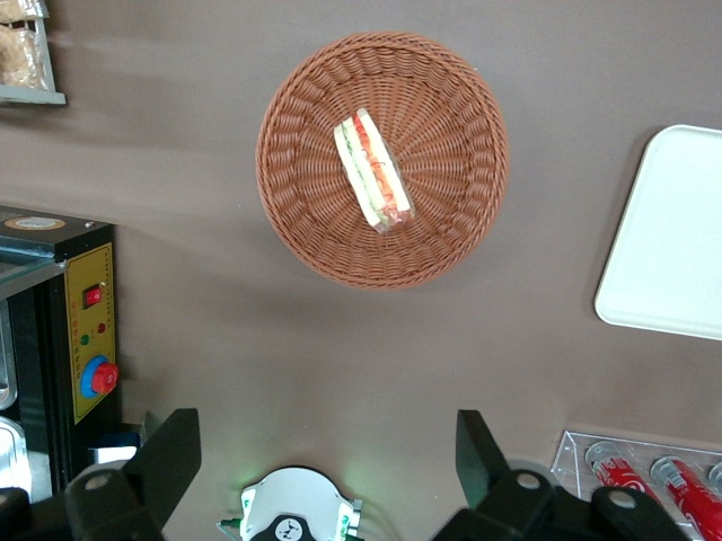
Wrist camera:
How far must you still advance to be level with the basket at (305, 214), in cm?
About 42.2 centimeters.
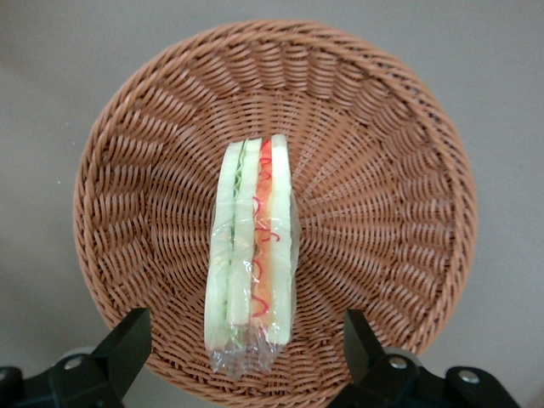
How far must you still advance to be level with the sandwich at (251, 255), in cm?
About 2.5 centimeters.
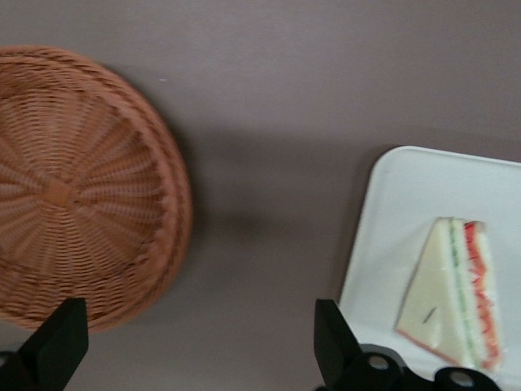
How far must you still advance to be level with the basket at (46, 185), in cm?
About 25.7 centimeters.
